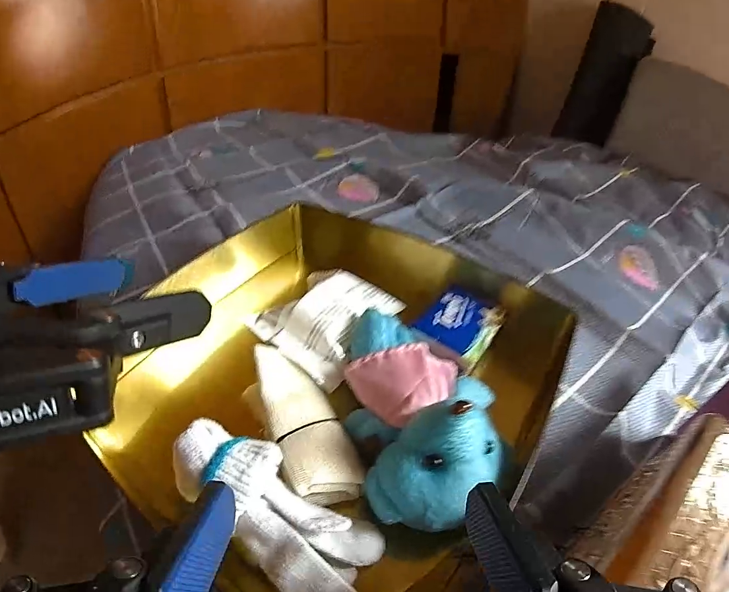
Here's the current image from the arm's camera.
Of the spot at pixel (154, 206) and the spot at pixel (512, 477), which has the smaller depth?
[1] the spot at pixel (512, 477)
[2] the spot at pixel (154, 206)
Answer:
[1]
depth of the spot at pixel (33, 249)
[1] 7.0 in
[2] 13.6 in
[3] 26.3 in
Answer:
[3]
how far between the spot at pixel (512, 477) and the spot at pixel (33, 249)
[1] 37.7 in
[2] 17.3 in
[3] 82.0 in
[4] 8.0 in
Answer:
[1]
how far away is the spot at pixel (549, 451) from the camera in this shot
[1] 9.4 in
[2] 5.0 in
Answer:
[1]
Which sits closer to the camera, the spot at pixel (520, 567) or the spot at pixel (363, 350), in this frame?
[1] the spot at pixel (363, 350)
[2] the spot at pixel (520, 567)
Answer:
[2]
